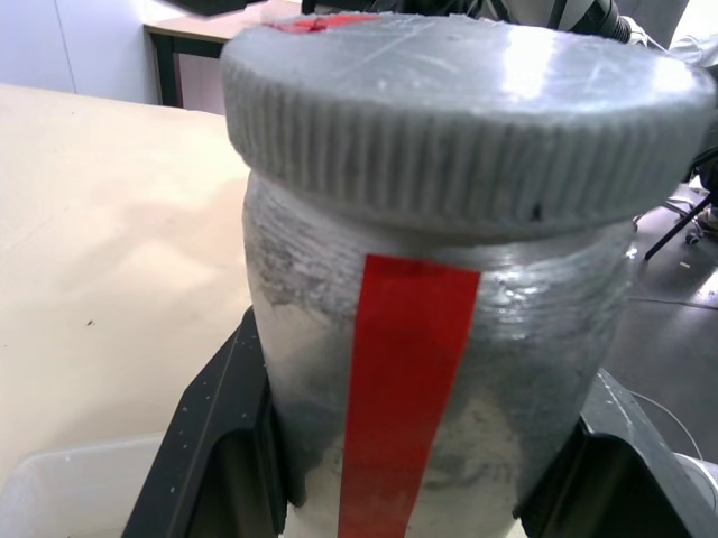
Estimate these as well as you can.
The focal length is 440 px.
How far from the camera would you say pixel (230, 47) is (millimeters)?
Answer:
57 millimeters
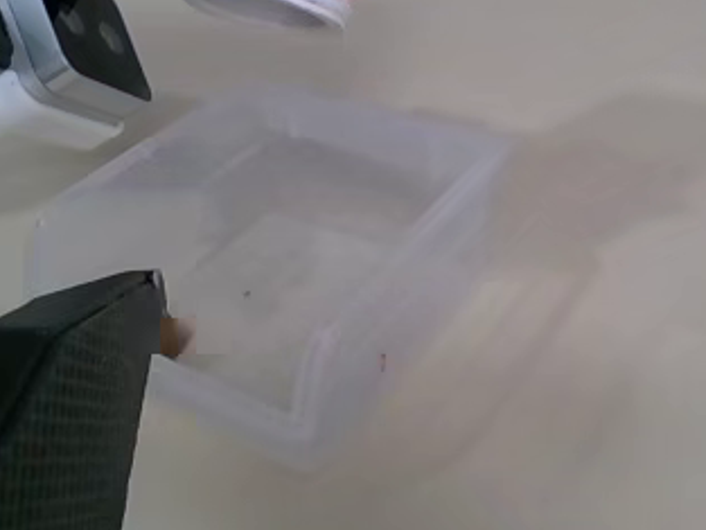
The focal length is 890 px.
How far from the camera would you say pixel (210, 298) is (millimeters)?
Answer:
287 millimeters
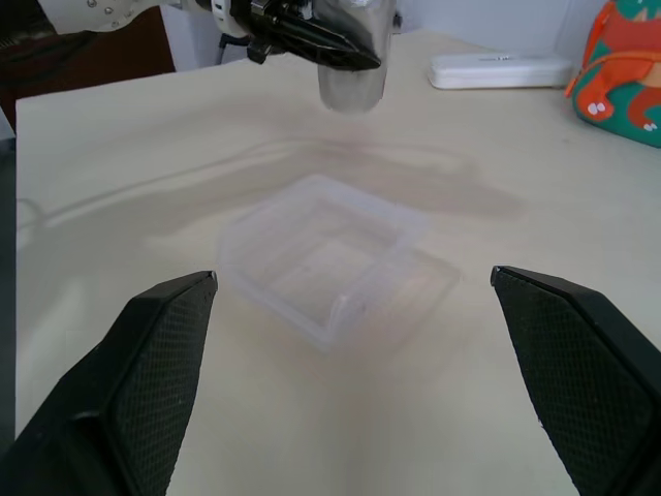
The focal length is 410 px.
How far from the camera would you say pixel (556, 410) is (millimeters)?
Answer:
74 millimeters
